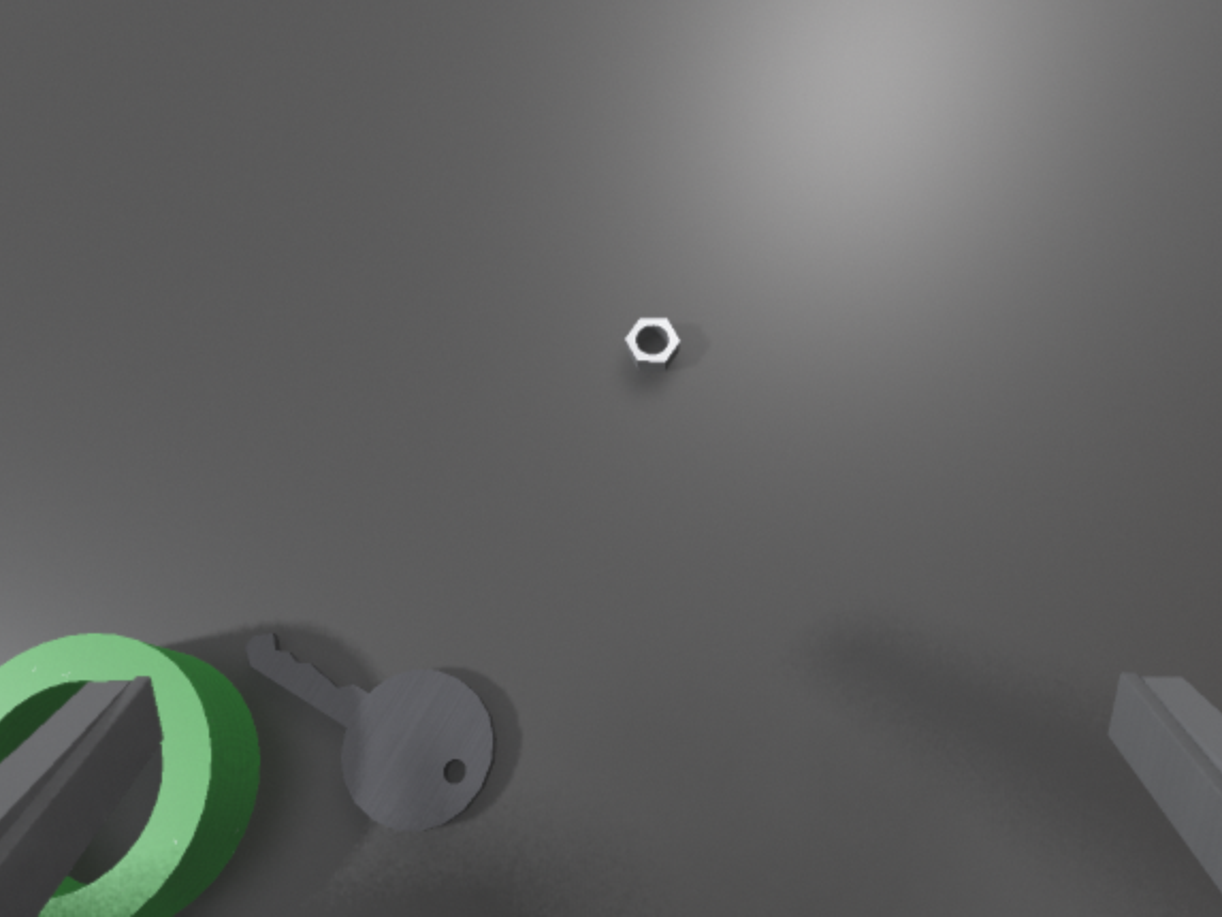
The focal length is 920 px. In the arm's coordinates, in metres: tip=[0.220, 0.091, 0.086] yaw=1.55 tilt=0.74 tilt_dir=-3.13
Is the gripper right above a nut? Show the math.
Nut: at (653, 331)
Spot straight below the gripper: (648, 737)
Gap right in the picture ≈ 0.002 m
Gap up in the picture ≈ 0.080 m
Picture right, in the arm's axes = (cos(yaw), sin(yaw)) = (cos(1.55), sin(1.55)) = (0.021, 1.000)
Picture up, in the arm's axes = (-sin(yaw), cos(yaw)) = (-1.000, 0.021)
Move = gap right × picture right + gap up × picture up = 0.002 × (0.021, 1.000) + 0.080 × (-1.000, 0.021) = (-0.080, 0.004) m
Goal = tip + move = (0.220, 0.091) + (-0.080, 0.004) = (0.140, 0.095) m
Distance to move = √((-0.080)² + 0.004²) = 0.080 m
Lined up (within 0.02 m)? 0.080 ≥ 0.02, so no
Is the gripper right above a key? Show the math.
Key: at (397, 736)
Spot straight below the gripper: (648, 737)
Gap right in the picture ≈ -0.044 m
Gap up in the picture ≈ 0.001 m
Picture right, in the arm's axes = (cos(yaw), sin(yaw)) = (cos(1.55), sin(1.55)) = (0.021, 1.000)
Picture up, in the arm's axes = (-sin(yaw), cos(yaw)) = (-1.000, 0.021)
Move = gap right × picture right + gap up × picture up = -0.044 × (0.021, 1.000) + 0.001 × (-1.000, 0.021) = (-0.002, -0.044) m
Goal = tip + move = (0.220, 0.091) + (-0.002, -0.044) = (0.218, 0.047) m
Distance to move = √((-0.002)² + (-0.044)²) = 0.044 m
Lined up (within 0.02 m)? 0.044 ≥ 0.02, so no
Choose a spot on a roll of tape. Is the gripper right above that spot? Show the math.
Roll of tape: at (193, 770)
Spot straight below the gripper: (648, 737)
Gap right in the picture ≈ -0.072 m
Gap up in the picture ≈ -0.005 m
Picture right, in the arm's axes = (cos(yaw), sin(yaw)) = (cos(1.55), sin(1.55)) = (0.021, 1.000)
Picture up, in the arm's axes = (-sin(yaw), cos(yaw)) = (-1.000, 0.021)
Move = gap right × picture right + gap up × picture up = -0.072 × (0.021, 1.000) + (-0.005) × (-1.000, 0.021) = (0.003, -0.072) m
Goal = tip + move = (0.220, 0.091) + (0.003, -0.072) = (0.223, 0.019) m
Distance to move = √(0.003² + (-0.072)²) = 0.072 m
Lined up (within 0.02 m)? 0.072 ≥ 0.02, so no
